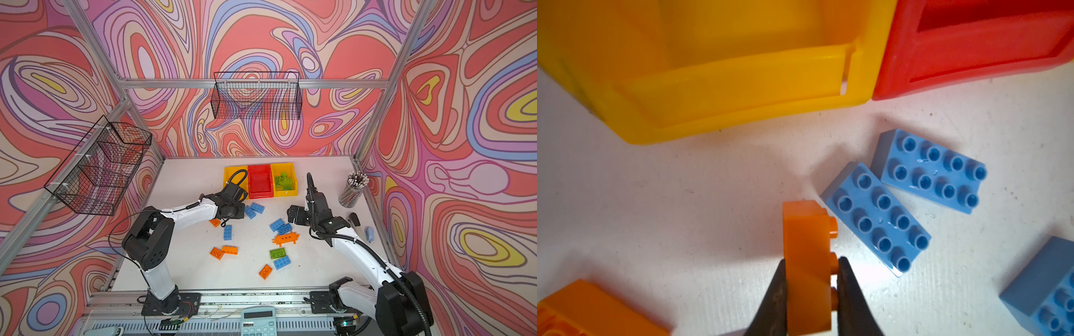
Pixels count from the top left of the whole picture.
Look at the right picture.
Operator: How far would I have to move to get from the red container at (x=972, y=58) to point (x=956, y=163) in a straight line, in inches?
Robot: That's roughly 2.1 in.
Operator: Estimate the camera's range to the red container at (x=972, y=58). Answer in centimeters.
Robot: 9.6 cm, roughly.
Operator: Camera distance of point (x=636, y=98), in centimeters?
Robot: Depth: 7.6 cm.
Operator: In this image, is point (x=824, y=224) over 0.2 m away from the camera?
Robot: No.
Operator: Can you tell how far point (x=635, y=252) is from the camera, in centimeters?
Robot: 11.6 cm or so.
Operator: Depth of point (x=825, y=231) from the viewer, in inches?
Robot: Maybe 3.4 in.
